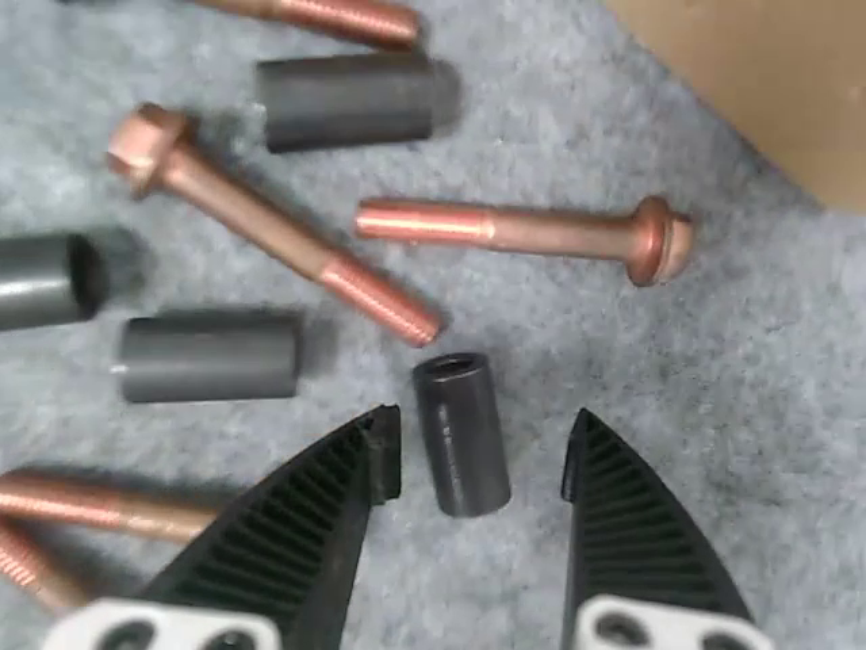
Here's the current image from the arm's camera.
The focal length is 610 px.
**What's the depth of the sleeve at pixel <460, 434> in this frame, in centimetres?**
13.4 cm

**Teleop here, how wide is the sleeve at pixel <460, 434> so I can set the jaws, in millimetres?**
18 mm

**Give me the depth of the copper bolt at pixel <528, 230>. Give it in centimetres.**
13.7 cm

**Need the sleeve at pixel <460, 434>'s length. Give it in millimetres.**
37 mm

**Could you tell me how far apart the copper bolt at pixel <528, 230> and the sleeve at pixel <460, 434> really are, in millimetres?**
48 mm

